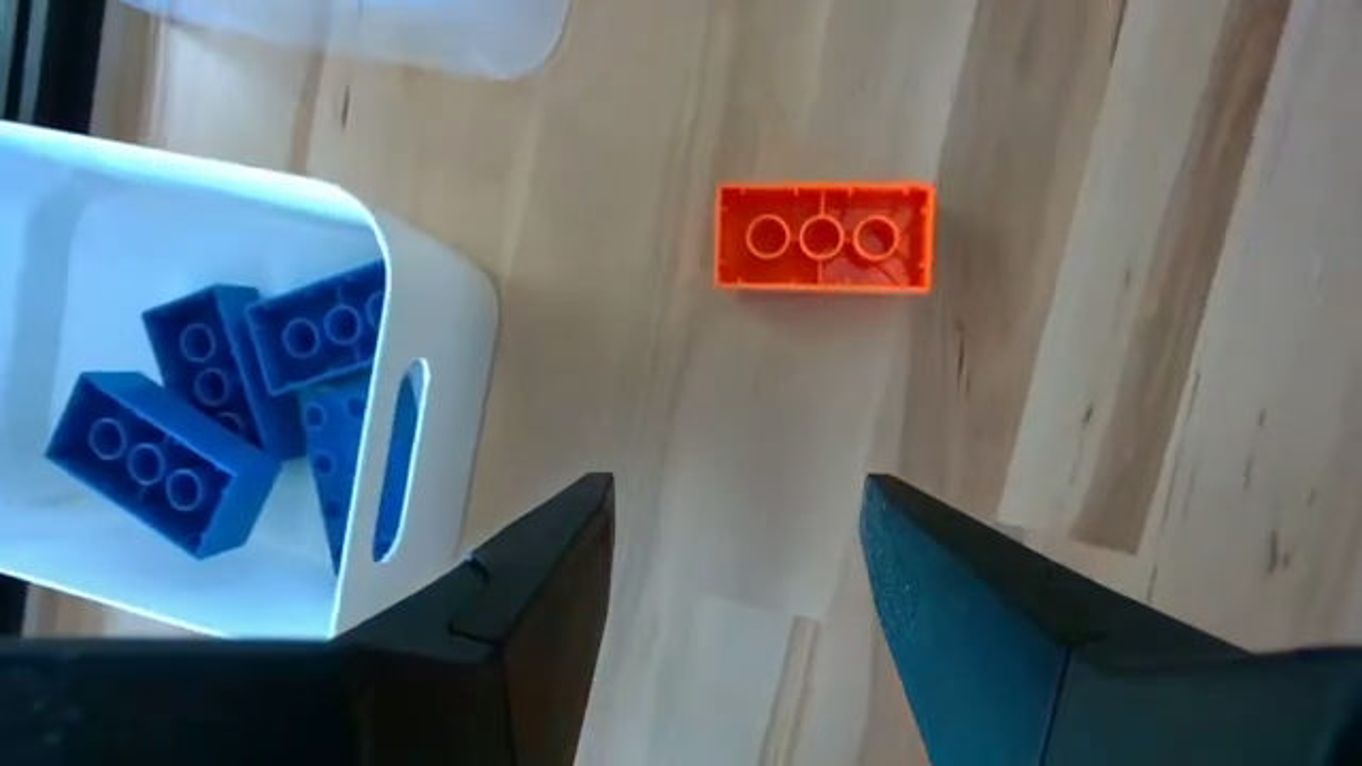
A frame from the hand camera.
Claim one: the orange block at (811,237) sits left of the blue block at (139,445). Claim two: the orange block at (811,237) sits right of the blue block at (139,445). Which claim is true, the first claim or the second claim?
the second claim

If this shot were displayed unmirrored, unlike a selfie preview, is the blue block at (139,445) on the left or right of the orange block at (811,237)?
left

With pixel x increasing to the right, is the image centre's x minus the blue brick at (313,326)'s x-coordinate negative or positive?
positive

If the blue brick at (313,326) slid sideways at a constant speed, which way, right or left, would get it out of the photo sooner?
left

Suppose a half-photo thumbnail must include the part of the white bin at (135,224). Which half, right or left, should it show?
left

